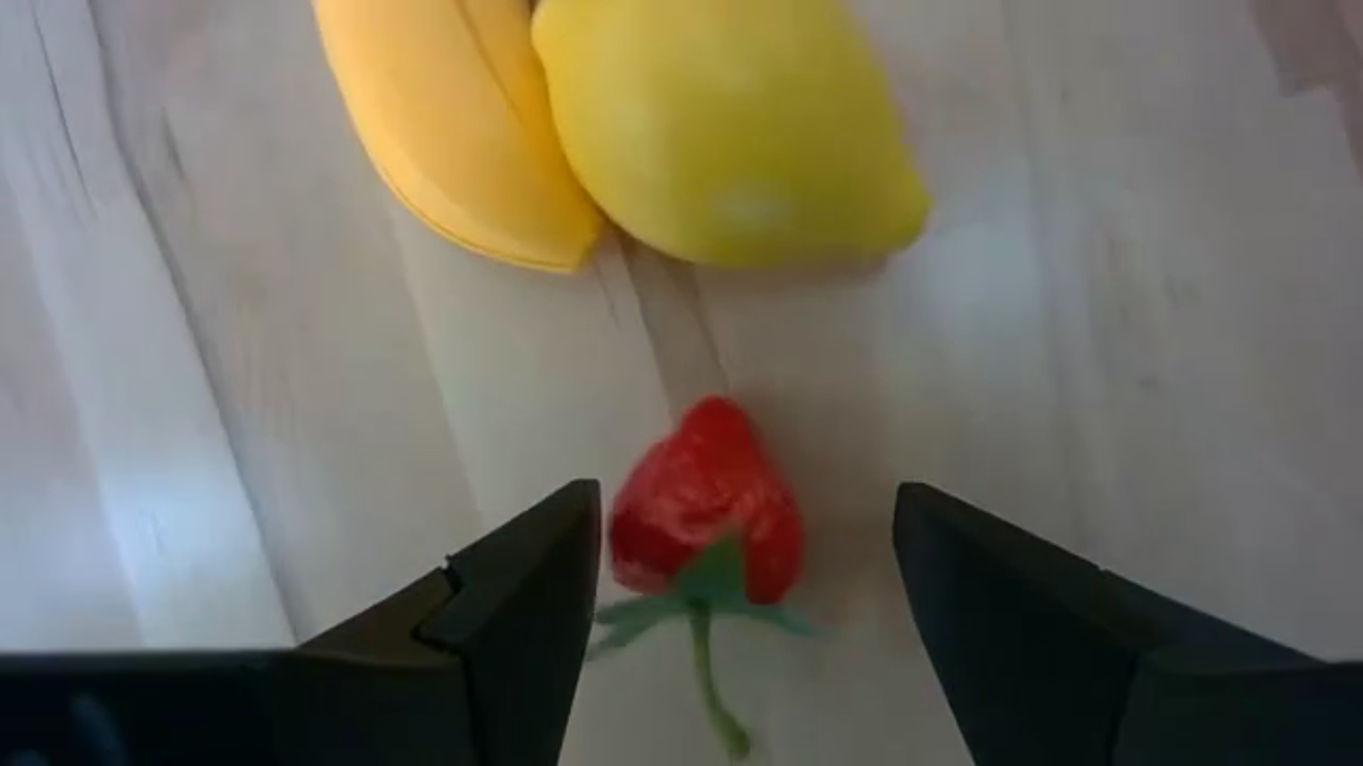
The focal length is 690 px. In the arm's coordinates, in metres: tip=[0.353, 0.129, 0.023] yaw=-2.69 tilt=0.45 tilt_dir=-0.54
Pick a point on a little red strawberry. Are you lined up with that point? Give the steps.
Little red strawberry: at (708, 518)
Going straight down, the gripper lands at: (751, 509)
Error right in the picture ≈ -0.006 m
Error up in the picture ≈ -0.001 m
Picture right, in the arm's axes = (cos(yaw), sin(yaw)) = (cos(-2.69), sin(-2.69)) = (-0.900, -0.436)
Picture up, in the arm's axes = (-sin(yaw), cos(yaw)) = (0.436, -0.900)
Move = error right × picture right + error up × picture up = -0.006 × (-0.900, -0.436) + (-0.001) × (0.436, -0.900) = (0.005, 0.004) m
New position = tip + move = (0.353, 0.129) + (0.005, 0.004) = (0.358, 0.133) m
Distance to move = √(0.005² + 0.004²) = 0.006 m
Lined up (within 0.02 m)? 0.006 < 0.02, so yes
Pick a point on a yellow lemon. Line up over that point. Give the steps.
Yellow lemon: at (729, 128)
Going straight down, the gripper lands at: (751, 509)
Error right in the picture ≈ 0.001 m
Error up in the picture ≈ 0.053 m
Picture right, in the arm's axes = (cos(yaw), sin(yaw)) = (cos(-2.69), sin(-2.69)) = (-0.900, -0.436)
Picture up, in the arm's axes = (-sin(yaw), cos(yaw)) = (0.436, -0.900)
Move = error right × picture right + error up × picture up = 0.001 × (-0.900, -0.436) + 0.053 × (0.436, -0.900) = (0.022, -0.048) m
New position = tip + move = (0.353, 0.129) + (0.022, -0.048) = (0.375, 0.081) m
Distance to move = √(0.022² + (-0.048)²) = 0.053 m
Lined up to begin with (within 0.02 m)? 0.053 ≥ 0.02, so no
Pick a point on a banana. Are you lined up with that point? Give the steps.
Banana: at (450, 118)
Going straight down, the gripper lands at: (751, 509)
Error right in the picture ≈ -0.043 m
Error up in the picture ≈ 0.061 m
Picture right, in the arm's axes = (cos(yaw), sin(yaw)) = (cos(-2.69), sin(-2.69)) = (-0.900, -0.436)
Picture up, in the arm's axes = (-sin(yaw), cos(yaw)) = (0.436, -0.900)
Move = error right × picture right + error up × picture up = -0.043 × (-0.900, -0.436) + 0.061 × (0.436, -0.900) = (0.065, -0.036) m
New position = tip + move = (0.353, 0.129) + (0.065, -0.036) = (0.418, 0.093) m
Distance to move = √(0.065² + (-0.036)²) = 0.074 m
Lined up (within 0.02 m)? 0.074 ≥ 0.02, so no
